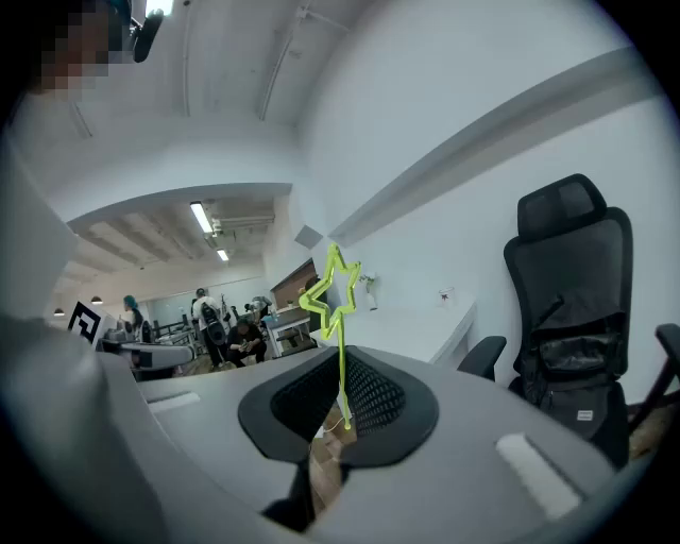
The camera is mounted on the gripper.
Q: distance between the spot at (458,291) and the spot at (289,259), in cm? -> In the real scene, the spot at (458,291) and the spot at (289,259) are separated by 273.4cm, point to point.
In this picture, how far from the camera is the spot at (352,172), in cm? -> The depth of the spot at (352,172) is 101.5cm.
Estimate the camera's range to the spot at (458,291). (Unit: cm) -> Looking through the camera, the spot at (458,291) is about 72.8cm away.
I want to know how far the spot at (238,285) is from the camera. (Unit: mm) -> Looking through the camera, the spot at (238,285) is about 5894mm away.
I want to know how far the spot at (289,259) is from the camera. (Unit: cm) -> The spot at (289,259) sits 293.2cm from the camera.
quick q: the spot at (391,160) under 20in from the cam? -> no
